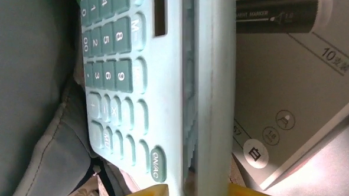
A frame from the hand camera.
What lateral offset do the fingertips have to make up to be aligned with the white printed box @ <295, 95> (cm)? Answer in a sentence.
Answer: The left/right displacement of the white printed box @ <295, 95> relative to the tool tip is 3.9 cm right.
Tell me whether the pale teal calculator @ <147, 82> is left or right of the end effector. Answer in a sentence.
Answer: The pale teal calculator @ <147, 82> lies to the gripper's left.
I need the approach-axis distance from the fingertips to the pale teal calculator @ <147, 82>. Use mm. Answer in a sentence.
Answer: The approach depth from the fingertips to the pale teal calculator @ <147, 82> is about 30 mm.
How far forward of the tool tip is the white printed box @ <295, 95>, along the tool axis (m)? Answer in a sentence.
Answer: For the fingertips to be even with the white printed box @ <295, 95>, the arm must advance 0.012 m.
